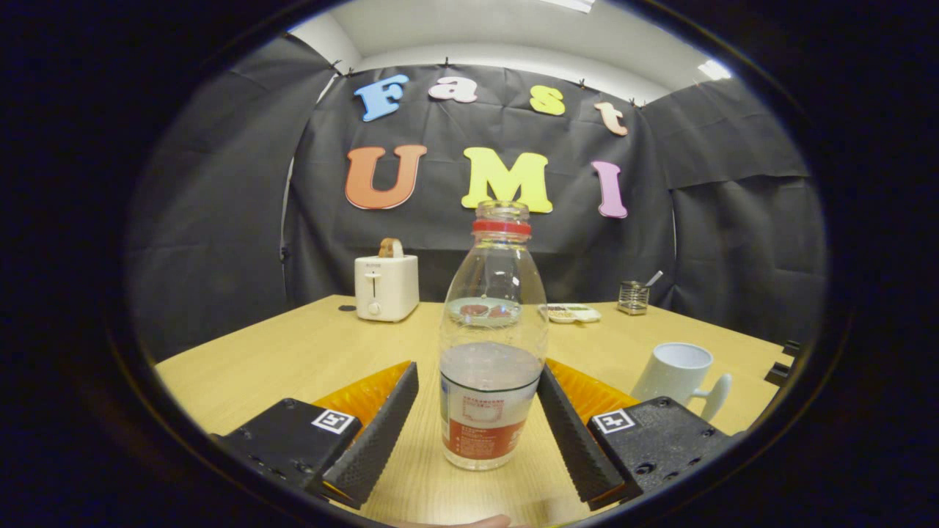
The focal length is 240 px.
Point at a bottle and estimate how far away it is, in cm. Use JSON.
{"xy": [494, 321], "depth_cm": 11.1}
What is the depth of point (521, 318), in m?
0.113
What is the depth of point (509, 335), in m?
0.111
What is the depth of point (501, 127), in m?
0.830
